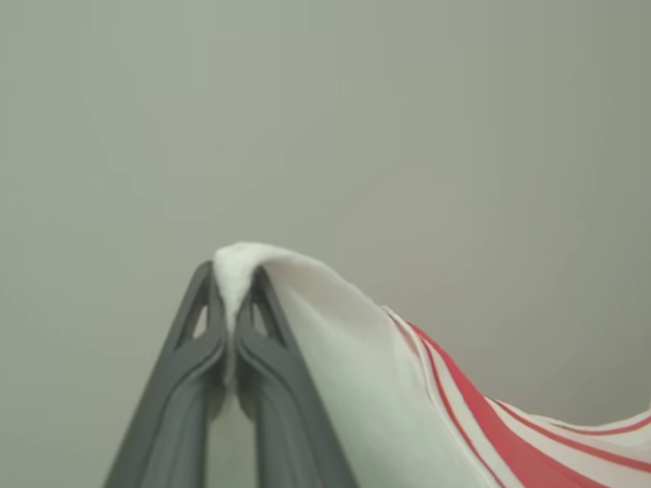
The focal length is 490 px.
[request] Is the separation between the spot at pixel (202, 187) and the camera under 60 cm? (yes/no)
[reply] yes
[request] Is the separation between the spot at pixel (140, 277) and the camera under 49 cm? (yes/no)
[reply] yes
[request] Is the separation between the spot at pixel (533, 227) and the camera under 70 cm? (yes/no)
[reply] yes
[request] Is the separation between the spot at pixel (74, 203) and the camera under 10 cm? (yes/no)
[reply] no
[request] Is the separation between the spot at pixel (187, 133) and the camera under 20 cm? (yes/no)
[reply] no
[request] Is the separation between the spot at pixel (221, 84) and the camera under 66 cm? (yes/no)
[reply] yes
